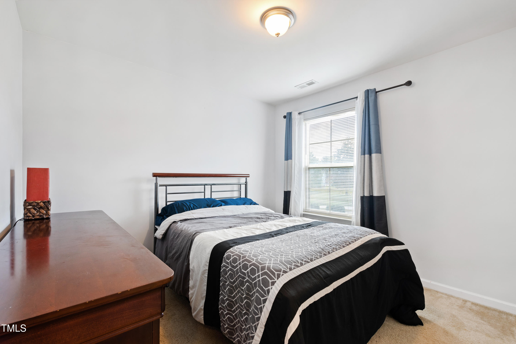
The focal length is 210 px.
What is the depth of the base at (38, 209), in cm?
147.9
